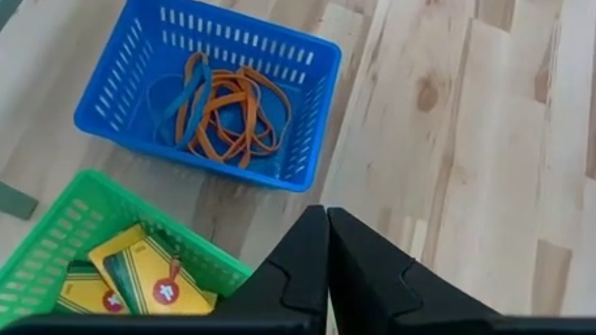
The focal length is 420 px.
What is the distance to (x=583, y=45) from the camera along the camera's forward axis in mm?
421

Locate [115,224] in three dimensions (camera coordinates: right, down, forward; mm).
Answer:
(-126, 39, 290)

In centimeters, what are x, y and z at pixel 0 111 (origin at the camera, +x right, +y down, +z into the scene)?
(-21.9, -4.1, 30.2)

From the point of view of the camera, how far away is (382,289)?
0.07 meters

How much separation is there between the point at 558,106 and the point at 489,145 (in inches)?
3.46

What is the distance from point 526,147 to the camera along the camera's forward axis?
376mm

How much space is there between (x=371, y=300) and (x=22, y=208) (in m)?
0.28

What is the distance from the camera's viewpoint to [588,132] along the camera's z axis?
39.2 cm

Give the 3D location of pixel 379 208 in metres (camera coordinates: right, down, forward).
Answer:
(0.064, 0.032, 0.336)

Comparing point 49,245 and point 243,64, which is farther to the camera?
point 243,64

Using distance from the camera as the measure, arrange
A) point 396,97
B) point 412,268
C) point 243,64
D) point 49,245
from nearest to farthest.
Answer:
point 412,268 → point 49,245 → point 243,64 → point 396,97

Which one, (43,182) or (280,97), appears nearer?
(43,182)

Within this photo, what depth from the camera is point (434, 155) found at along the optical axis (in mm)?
357

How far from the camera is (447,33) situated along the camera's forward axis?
39.5 cm

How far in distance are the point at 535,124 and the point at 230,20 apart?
283mm

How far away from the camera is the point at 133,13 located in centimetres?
29.0

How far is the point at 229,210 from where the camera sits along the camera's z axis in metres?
0.31

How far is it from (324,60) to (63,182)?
0.21m

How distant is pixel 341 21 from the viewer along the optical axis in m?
0.38

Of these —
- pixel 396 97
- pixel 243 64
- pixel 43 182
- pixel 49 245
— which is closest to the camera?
pixel 49 245

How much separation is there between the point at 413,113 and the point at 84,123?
25.6 centimetres

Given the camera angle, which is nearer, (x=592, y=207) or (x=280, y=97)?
(x=280, y=97)

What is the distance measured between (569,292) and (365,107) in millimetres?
221
